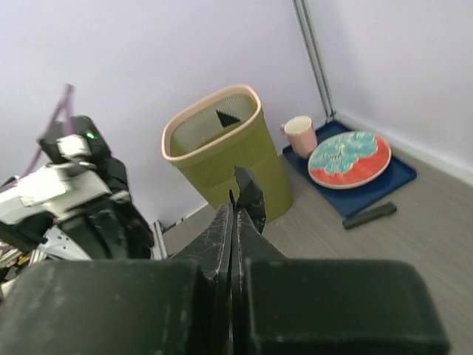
Prompt: Is the pink cup under 16 cm wide? True or false?
Response: true

Prompt: For the pink cup at (299, 132) to reach the location of the bin at (242, 140), what distances along the camera's left/right, up/down and forward/back are needed? Use centimetres.
Response: left: 16.8 cm, down: 5.1 cm, back: 22.1 cm

